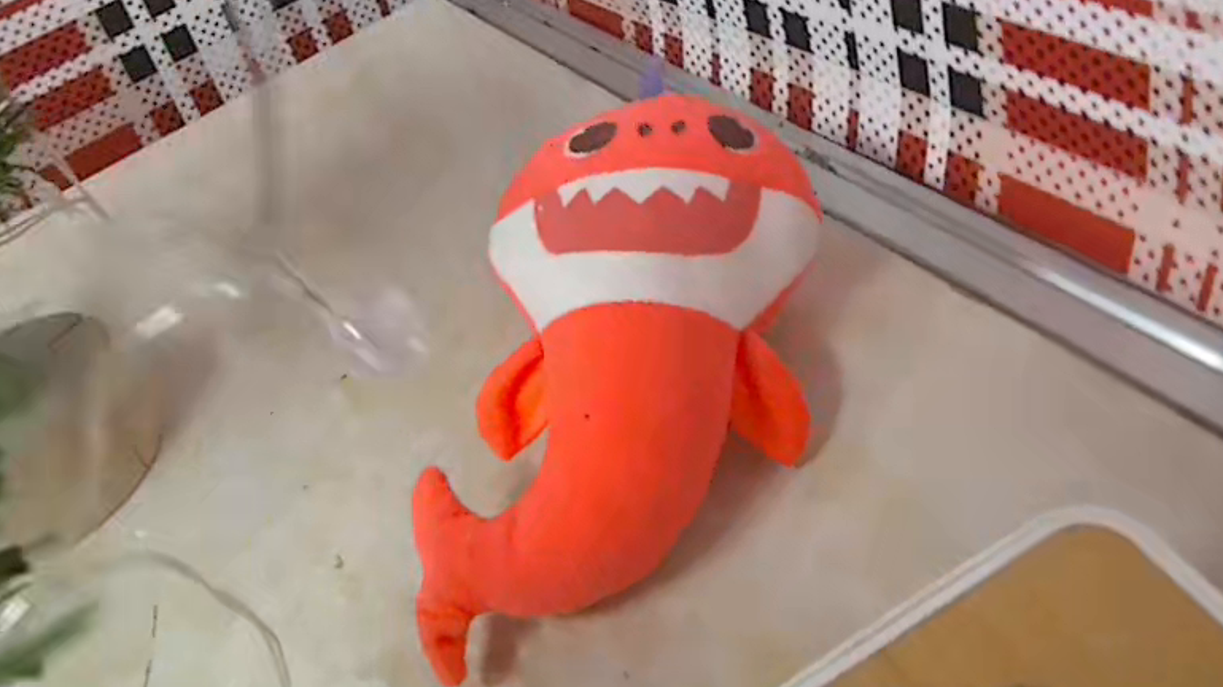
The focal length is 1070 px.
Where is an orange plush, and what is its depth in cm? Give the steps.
Location: (656, 234)
Edge pixels: (569, 613), (717, 109)
Size in the image = sqrt((717 - 569)^2 + (613 - 109)^2) = 525 px
True size ≈ 18.1 cm
Distance = focal length * true size / size in the image = 1070 * 18.1 / 525 = 36.9 cm
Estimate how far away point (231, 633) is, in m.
0.403
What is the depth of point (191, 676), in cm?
39.1
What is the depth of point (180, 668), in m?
0.395
